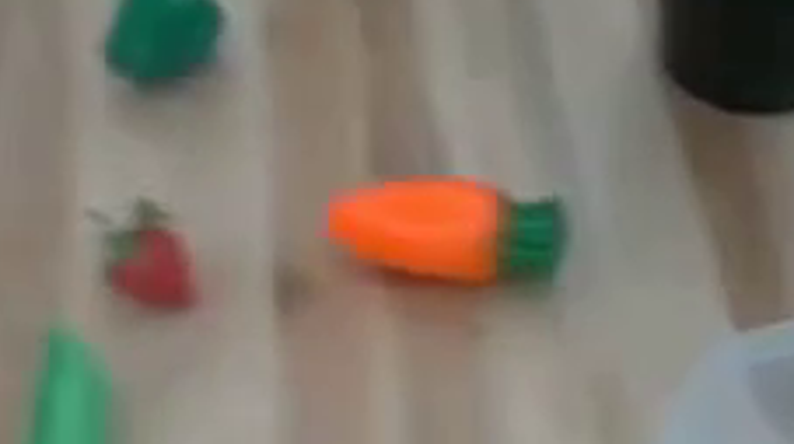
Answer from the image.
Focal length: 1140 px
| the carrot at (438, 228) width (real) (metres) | 0.038 |
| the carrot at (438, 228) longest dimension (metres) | 0.091 |
